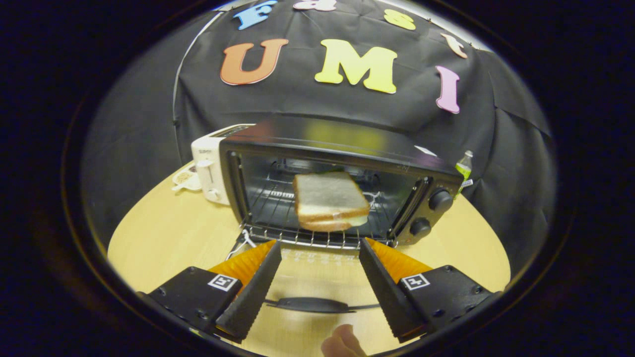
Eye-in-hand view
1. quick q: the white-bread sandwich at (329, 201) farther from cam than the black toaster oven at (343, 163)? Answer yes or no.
Yes.
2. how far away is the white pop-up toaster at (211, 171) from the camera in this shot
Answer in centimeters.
25.2 cm from the camera.
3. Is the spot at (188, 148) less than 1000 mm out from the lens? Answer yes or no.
Yes.
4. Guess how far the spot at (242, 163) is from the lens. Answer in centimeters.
18.4 cm or so.
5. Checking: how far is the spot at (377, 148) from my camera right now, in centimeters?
The depth is 18.1 cm.
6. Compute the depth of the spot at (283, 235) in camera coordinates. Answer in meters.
The camera is 0.221 m from the spot at (283, 235).
